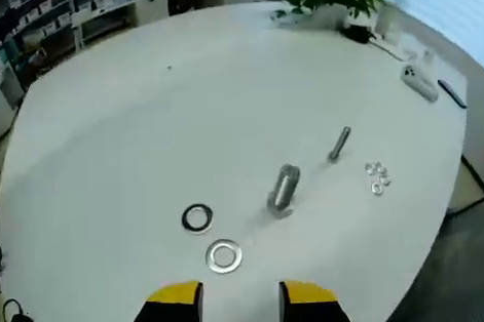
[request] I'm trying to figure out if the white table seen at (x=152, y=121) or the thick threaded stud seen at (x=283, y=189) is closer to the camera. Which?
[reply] thick threaded stud
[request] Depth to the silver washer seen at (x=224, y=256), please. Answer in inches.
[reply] 8.6
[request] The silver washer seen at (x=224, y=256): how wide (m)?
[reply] 0.038
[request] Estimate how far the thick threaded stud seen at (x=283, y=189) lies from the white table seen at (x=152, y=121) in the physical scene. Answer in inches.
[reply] 9.8
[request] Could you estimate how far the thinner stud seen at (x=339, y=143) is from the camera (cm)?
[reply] 24.7
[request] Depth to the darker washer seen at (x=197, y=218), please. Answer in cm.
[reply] 24.0
